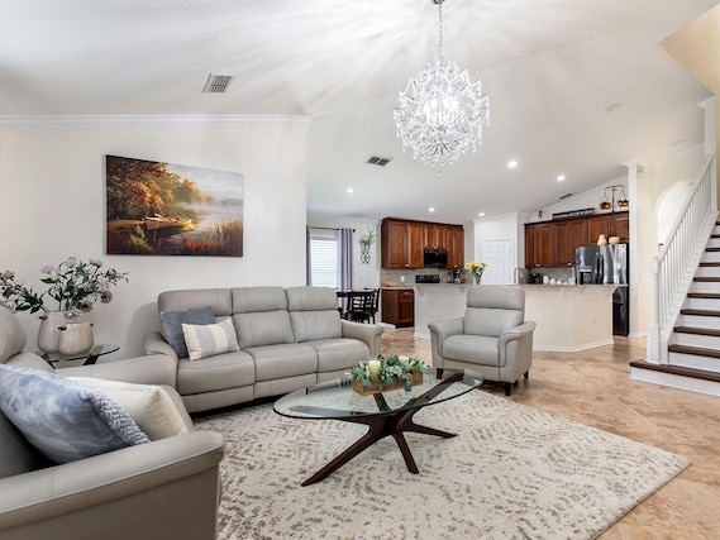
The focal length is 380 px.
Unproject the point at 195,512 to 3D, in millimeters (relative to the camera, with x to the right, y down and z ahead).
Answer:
(-476, 703, 1106)

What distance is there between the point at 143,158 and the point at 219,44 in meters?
1.54

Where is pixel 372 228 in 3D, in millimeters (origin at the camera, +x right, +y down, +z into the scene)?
(285, -933, 8498)

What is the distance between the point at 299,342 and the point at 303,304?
0.42m

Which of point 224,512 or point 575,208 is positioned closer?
point 224,512

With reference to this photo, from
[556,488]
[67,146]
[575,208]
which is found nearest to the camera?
[556,488]

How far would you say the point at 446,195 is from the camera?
722 centimetres

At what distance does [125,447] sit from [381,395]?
1402mm

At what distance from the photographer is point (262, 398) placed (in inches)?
131

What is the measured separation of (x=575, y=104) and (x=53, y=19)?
515 cm

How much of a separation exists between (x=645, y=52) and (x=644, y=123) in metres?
1.74

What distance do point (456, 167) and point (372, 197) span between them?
5.33ft

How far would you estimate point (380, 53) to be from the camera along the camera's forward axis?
3336mm

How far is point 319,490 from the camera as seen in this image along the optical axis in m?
1.97

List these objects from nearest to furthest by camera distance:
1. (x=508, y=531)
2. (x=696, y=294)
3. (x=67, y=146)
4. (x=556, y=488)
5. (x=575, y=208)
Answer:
(x=508, y=531) < (x=556, y=488) < (x=67, y=146) < (x=696, y=294) < (x=575, y=208)

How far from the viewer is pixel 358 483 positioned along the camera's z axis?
2016 mm

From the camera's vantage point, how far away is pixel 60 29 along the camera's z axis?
232cm

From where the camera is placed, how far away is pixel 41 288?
3336mm

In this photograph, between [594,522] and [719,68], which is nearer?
[594,522]

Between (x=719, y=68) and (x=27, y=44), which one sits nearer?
(x=27, y=44)

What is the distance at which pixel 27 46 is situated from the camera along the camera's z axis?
242cm

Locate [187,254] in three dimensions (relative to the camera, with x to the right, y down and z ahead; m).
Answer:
(-1.72, -0.15, 3.83)

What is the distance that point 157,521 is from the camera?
3.45 feet
